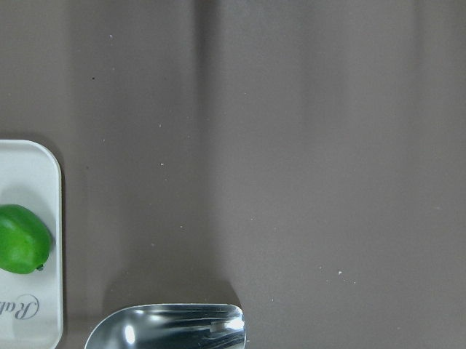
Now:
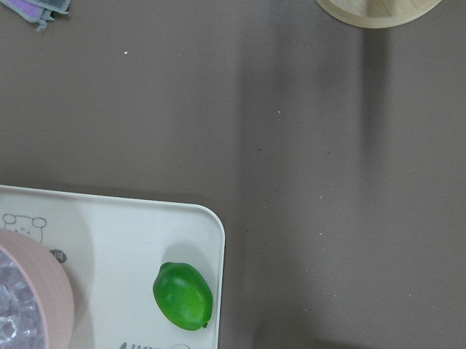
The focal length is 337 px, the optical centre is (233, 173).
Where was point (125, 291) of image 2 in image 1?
out of view
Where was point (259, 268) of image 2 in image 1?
[103, 206]
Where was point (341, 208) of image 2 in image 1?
[181, 136]
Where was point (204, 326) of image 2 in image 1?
[39, 268]
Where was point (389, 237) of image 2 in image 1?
[229, 162]
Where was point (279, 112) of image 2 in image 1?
[110, 36]
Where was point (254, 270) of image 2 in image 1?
[97, 209]
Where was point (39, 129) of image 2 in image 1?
out of view
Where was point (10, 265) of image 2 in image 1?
out of view
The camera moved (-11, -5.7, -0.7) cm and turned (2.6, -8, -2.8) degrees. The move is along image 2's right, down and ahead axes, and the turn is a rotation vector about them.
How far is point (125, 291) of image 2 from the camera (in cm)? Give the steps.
Match in image 1: out of view, so can't triangulate
Depth ≈ 37.6 cm
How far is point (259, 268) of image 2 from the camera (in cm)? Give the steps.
Match in image 1: (103, 206)
Lens distortion: small
Without the rotation = (103, 206) rotated by (-2.6, 8, 2.8) degrees = (152, 215)
Parallax in x = 152 - 259 = -107 px
Pixels from centre = 152 - 233 = -81 px
Depth = (focal length · move right - pixels from centre · move ahead) / parallax = (337 · (-11) - (-81) · (-0.7)) / (-107) = (-3707 - 56.7) / (-107) = -3763.7 / (-107) = 35.2 cm
